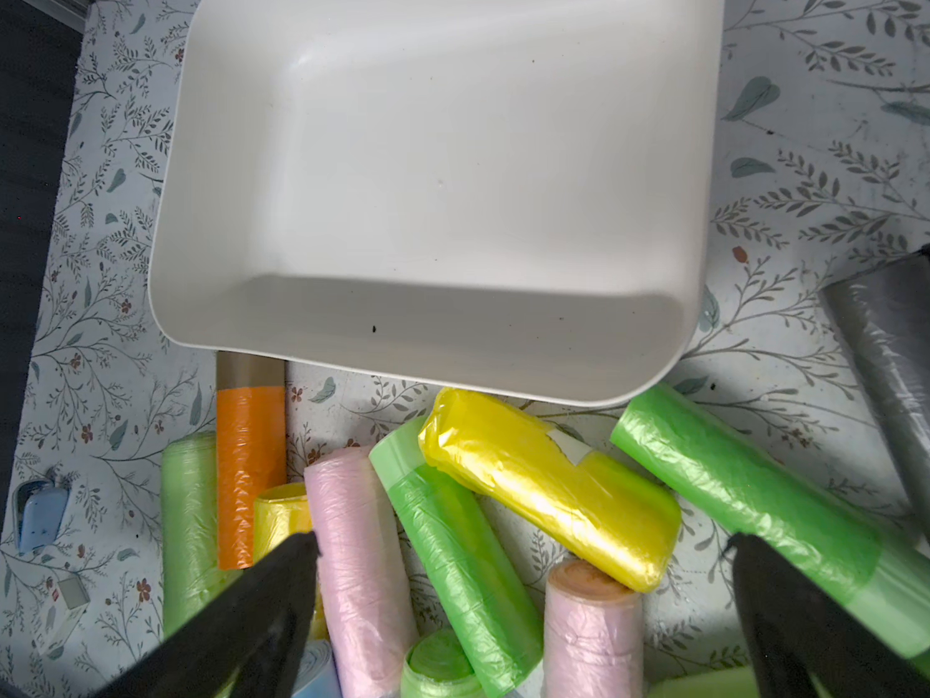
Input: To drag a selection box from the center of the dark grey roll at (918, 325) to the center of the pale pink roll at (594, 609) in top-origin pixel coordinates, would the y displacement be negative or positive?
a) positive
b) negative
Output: a) positive
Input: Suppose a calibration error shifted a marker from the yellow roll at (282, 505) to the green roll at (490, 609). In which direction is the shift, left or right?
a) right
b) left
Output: a) right
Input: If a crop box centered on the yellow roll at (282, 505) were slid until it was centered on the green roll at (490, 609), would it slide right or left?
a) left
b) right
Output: b) right
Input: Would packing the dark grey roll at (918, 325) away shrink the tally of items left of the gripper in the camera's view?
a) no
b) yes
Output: a) no
